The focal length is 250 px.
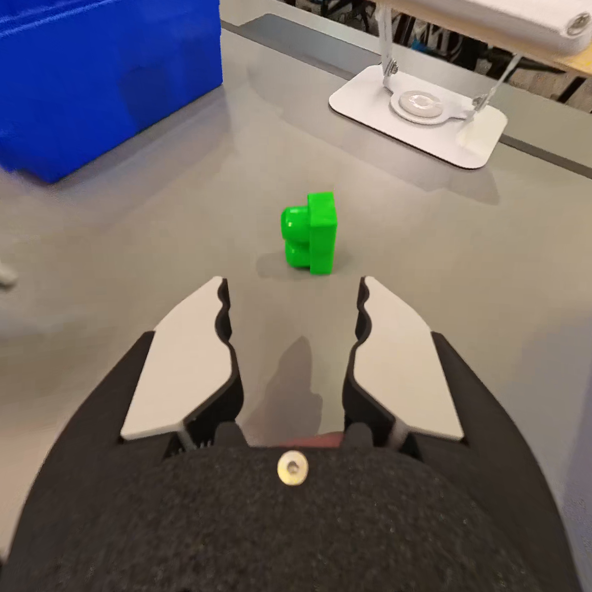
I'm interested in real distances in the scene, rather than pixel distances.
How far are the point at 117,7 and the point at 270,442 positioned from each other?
375 mm

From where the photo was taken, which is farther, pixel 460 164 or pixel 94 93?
pixel 460 164

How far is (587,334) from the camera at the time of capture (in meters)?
0.215

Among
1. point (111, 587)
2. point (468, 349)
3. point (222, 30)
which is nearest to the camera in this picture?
point (111, 587)

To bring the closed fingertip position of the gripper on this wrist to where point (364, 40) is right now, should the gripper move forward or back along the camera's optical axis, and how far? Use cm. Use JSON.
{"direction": "forward", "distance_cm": 31.2}

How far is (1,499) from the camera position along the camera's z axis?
14.2 cm

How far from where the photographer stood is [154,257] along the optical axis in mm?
221

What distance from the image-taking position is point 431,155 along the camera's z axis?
0.316m

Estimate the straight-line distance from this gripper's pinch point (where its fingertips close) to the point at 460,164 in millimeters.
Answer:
301

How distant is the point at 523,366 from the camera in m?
0.199

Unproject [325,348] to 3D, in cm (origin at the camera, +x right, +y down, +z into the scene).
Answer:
(2.3, 4.1, 19.5)

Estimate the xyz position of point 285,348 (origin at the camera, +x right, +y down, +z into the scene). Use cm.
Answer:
(-0.8, 4.1, 19.3)

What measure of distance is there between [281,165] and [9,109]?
0.749 ft

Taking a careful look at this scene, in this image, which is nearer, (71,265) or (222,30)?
(71,265)

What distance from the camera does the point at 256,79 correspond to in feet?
1.212

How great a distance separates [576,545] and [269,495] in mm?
233

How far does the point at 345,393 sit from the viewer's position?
78mm

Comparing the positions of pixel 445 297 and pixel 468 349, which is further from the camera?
pixel 445 297

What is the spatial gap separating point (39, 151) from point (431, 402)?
350 mm

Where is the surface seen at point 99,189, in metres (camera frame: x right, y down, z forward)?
(-0.200, -0.109, 0.253)

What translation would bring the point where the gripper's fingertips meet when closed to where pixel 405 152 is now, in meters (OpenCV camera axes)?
(0.140, -0.172, 0.172)

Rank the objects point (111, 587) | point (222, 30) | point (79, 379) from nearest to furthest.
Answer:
point (111, 587) < point (79, 379) < point (222, 30)

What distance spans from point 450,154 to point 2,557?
0.505m

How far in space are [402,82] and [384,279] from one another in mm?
363

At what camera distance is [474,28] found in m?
0.211

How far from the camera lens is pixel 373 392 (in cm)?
6.8

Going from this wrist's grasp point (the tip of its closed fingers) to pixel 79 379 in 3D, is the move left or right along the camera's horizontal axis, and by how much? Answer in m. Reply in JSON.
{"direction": "left", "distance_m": 0.150}
